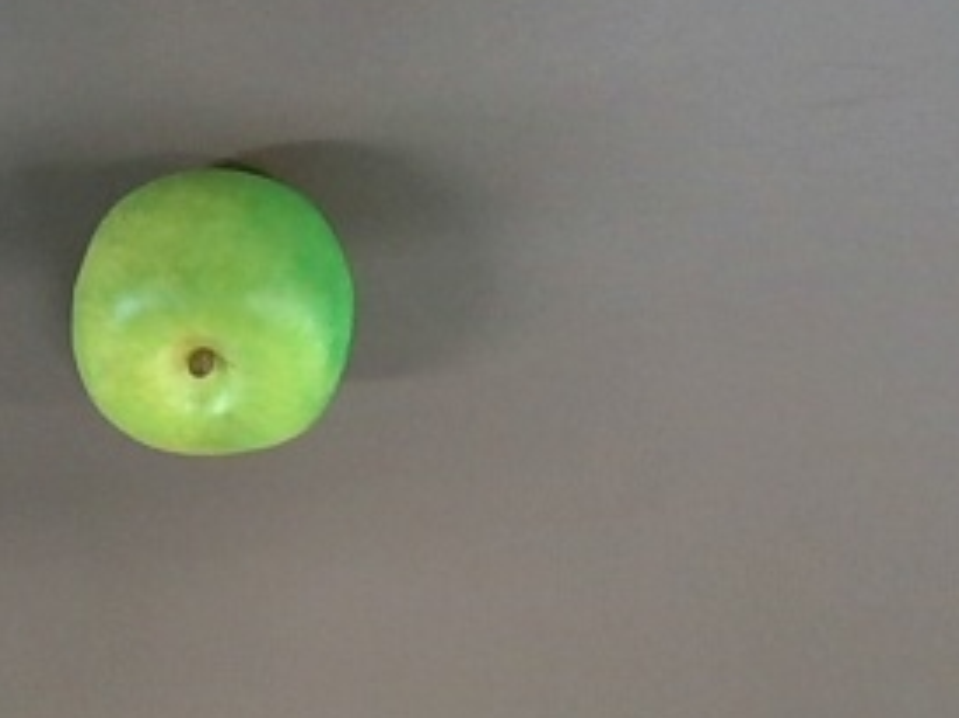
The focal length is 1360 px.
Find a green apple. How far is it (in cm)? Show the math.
Position in the image: (211, 288)
Edge pixels: (211, 169), (211, 453)
Apparent size = 453 - 169 = 284 px
Actual size: about 8.1 cm
Depth = focal length * actual size / apparent size = 1360 * 8.1 / 284 = 38.8 cm
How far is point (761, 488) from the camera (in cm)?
46.3
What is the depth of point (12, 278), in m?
0.43
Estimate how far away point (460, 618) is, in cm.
49.2
